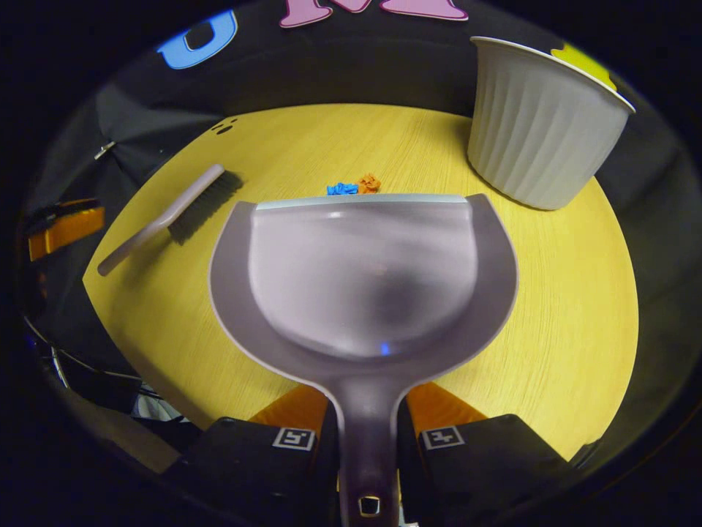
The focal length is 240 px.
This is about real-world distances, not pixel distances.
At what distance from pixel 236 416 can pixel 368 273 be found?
0.207m

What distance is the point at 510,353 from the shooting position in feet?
0.535

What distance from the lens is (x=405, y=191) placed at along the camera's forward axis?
0.879ft

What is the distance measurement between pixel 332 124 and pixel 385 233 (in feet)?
1.160

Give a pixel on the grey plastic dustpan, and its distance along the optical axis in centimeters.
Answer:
[363, 285], 17.0 centimeters

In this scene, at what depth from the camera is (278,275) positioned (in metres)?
0.178

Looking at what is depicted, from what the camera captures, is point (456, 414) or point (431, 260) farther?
point (431, 260)

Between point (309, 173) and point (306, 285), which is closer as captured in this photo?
point (306, 285)

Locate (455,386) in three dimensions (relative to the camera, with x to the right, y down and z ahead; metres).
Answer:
(0.087, 0.118, 0.159)

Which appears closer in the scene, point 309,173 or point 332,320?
point 332,320

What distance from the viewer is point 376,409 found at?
92 millimetres

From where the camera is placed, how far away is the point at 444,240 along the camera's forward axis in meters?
0.171

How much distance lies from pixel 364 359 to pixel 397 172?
0.259m

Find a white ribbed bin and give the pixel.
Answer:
(539,132)

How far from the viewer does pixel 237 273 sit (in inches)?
6.50

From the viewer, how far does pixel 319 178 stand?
298 mm

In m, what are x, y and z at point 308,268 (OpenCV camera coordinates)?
(-0.033, 0.004, 0.179)

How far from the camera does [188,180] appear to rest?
0.378 meters

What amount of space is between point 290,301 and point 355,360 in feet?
0.223
